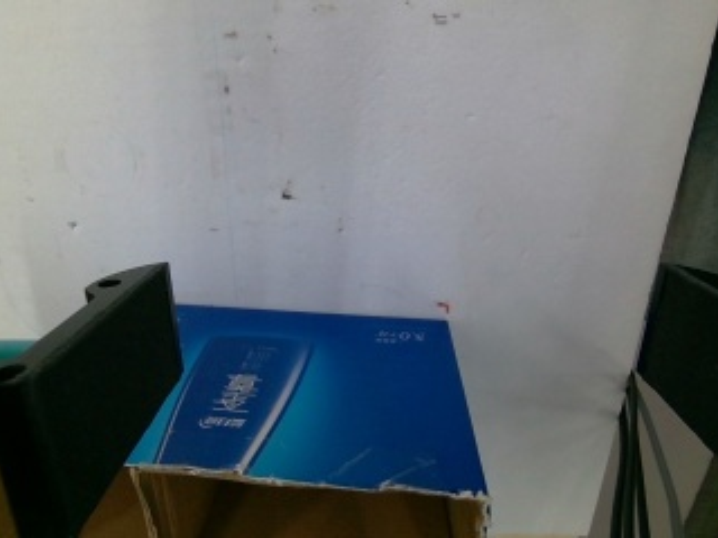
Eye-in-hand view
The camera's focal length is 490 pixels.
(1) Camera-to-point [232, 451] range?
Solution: 221 mm
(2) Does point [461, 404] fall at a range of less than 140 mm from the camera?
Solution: No
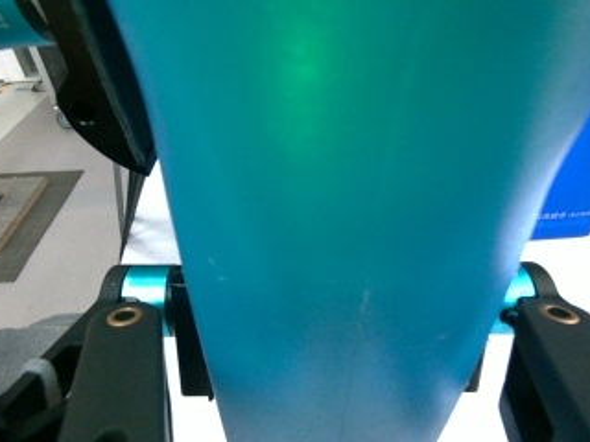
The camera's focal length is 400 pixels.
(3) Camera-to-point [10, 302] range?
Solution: 1140 mm
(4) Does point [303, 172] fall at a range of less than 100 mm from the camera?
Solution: Yes
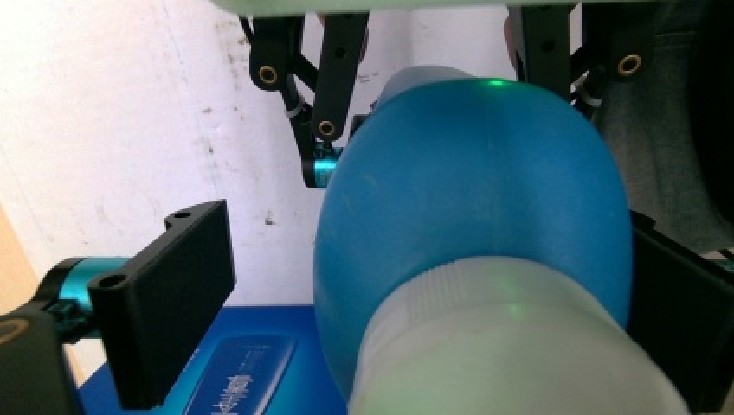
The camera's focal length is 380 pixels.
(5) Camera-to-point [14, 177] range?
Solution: 328 mm
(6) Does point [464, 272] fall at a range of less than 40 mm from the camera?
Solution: No
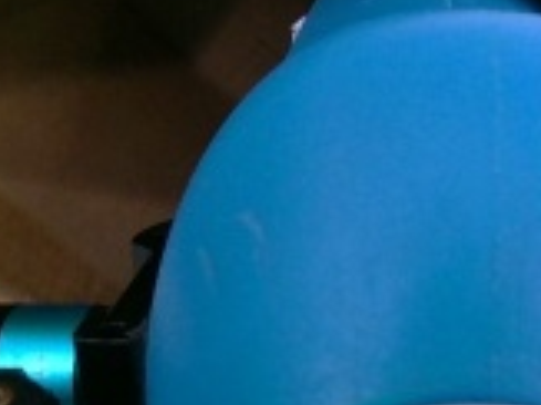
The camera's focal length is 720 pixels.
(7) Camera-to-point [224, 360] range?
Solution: 70 mm
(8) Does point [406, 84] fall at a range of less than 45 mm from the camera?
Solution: No
